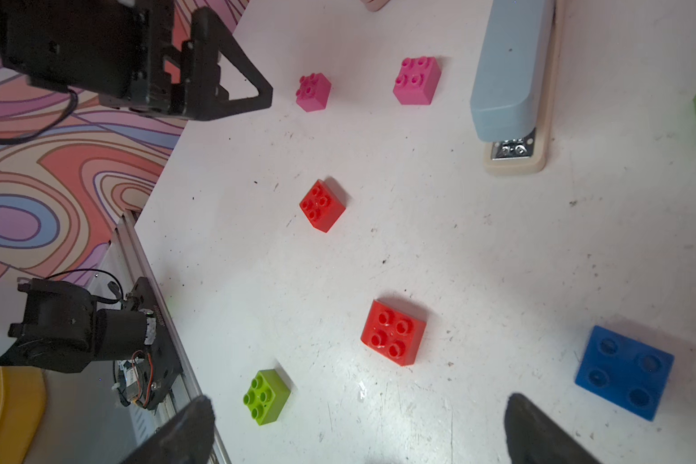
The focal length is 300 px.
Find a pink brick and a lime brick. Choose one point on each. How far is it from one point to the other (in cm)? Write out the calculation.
Pink brick: pixel (415, 84), depth ≈ 26.7 cm
Lime brick: pixel (266, 396), depth ≈ 27.0 cm
Gap in the image plane ≈ 29.1 cm
Depth gap = 27.0 - 26.7 = 0.3 cm
Total distance = sqrt(gap in the image plane^2 + depth gap^2) = sqrt(29.1^2 + 0.3^2) = 29.1 cm
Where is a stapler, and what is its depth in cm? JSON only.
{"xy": [517, 67], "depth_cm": 17.5}
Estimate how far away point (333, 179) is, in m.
0.324
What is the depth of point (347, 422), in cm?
24.7
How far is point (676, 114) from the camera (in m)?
0.182
